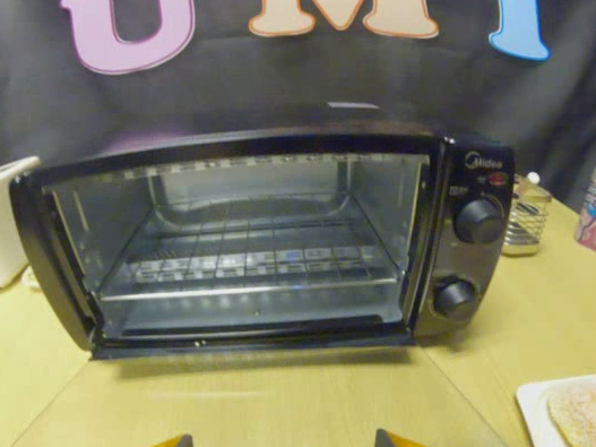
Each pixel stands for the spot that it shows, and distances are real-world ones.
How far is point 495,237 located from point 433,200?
0.05 m

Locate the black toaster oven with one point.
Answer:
[261, 234]

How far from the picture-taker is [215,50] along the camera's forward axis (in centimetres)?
60.8

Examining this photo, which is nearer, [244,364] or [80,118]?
[244,364]

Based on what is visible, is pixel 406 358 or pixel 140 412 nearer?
pixel 140 412

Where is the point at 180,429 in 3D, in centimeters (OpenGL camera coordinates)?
(-8.8, -16.9, -22.2)

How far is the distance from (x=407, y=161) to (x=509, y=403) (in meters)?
0.23

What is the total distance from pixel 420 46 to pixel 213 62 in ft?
1.26

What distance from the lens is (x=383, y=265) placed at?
0.32 meters

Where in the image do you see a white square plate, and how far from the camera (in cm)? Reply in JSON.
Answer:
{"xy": [542, 445], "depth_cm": 18.2}

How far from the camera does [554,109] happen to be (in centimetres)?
66.8

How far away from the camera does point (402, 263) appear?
0.29 meters

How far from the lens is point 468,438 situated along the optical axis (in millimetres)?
208

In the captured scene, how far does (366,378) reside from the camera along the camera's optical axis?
0.27m

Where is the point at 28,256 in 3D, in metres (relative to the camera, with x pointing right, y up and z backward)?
(-0.192, -0.015, -0.215)

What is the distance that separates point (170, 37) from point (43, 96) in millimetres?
303

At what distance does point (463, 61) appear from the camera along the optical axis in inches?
24.68

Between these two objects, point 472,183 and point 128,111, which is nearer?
point 472,183

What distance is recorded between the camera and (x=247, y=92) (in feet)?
2.14

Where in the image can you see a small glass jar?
(528, 214)
